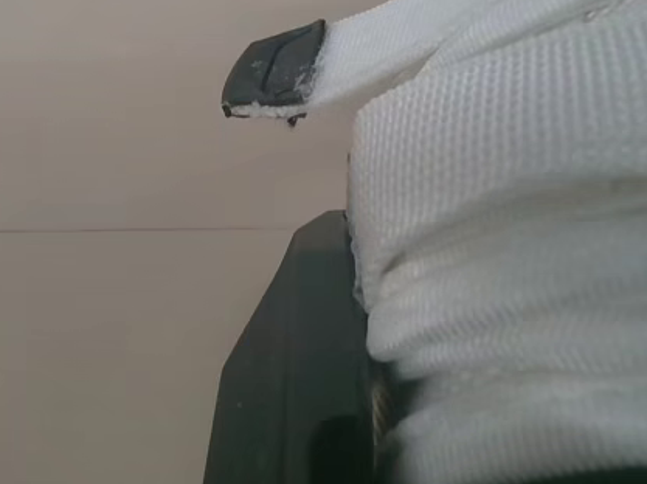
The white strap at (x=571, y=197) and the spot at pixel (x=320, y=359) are one inch apart.
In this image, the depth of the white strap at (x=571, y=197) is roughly two inches.
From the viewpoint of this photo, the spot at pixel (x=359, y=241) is three inches away.
